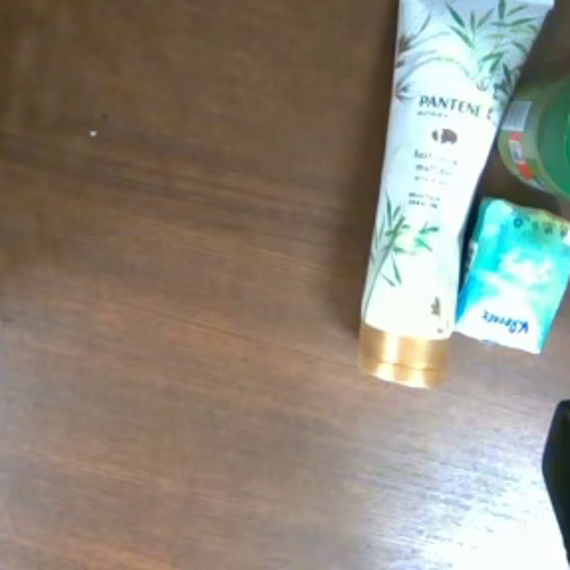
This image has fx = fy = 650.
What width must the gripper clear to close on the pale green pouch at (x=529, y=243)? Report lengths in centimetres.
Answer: Best guess: 5.2 cm.
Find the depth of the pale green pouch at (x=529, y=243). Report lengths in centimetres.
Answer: Around 33.5 cm.
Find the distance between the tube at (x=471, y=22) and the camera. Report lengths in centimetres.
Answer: 32.6 cm.
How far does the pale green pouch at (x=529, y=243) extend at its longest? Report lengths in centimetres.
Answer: Maybe 7.4 cm.
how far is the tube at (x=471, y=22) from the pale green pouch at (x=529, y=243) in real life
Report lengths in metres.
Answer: It's about 0.117 m.
